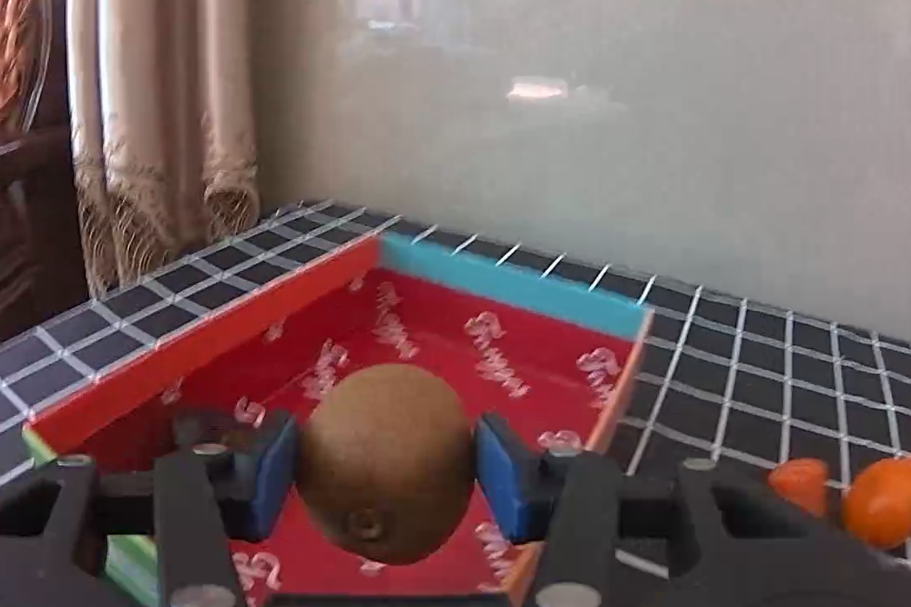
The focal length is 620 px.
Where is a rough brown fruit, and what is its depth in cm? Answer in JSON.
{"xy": [386, 468], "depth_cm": 11.8}
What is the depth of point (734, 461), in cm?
25.9
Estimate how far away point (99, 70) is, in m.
0.546
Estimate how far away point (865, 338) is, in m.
0.356
